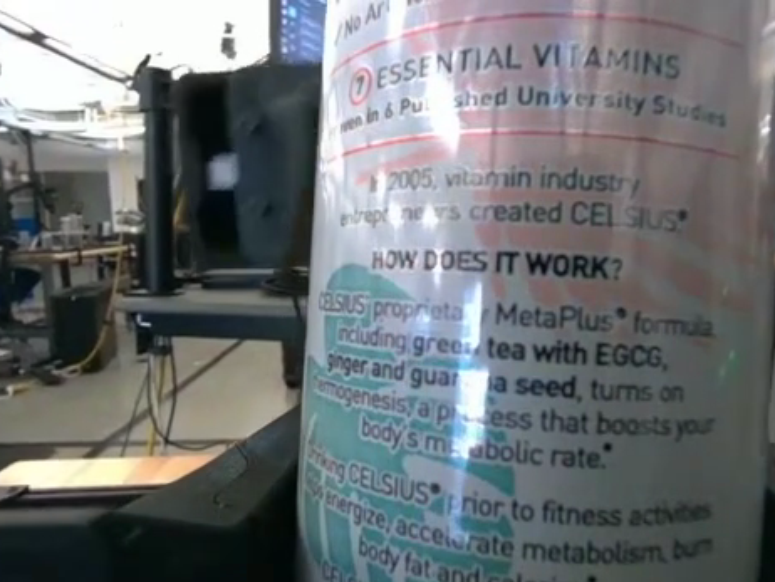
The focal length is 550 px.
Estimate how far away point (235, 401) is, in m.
3.273
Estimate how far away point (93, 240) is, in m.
4.480
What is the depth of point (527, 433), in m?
0.047
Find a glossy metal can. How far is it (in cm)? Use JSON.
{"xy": [544, 319], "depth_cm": 4.7}
